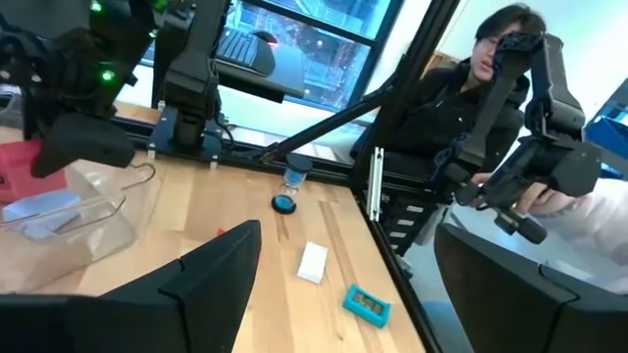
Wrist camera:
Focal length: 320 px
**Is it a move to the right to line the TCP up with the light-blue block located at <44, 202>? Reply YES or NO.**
NO

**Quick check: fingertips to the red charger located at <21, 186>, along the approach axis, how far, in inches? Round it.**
8in

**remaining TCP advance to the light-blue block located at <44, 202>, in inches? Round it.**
10in

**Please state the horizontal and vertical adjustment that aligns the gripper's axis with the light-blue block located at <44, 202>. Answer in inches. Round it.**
13in to the left and 4in down

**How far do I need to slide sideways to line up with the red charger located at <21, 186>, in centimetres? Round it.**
33cm to the left

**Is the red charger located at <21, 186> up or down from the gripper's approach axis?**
down

